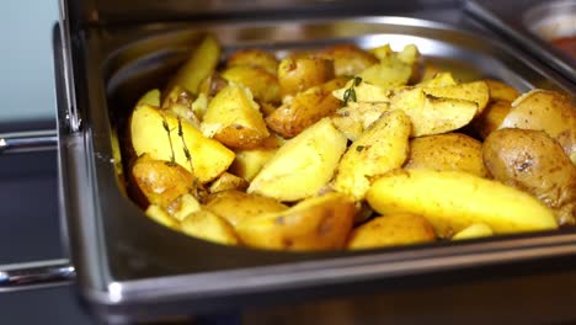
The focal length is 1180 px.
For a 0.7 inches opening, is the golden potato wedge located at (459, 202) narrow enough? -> No
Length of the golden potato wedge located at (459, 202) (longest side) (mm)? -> Roughly 93 millimeters.
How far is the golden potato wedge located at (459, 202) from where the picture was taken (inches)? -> The golden potato wedge located at (459, 202) sits about 22.7 inches away.
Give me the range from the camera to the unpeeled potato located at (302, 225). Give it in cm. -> The camera is 54.1 centimeters from the unpeeled potato located at (302, 225).
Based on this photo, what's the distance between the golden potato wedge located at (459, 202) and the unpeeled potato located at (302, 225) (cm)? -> roughly 8.7 centimeters
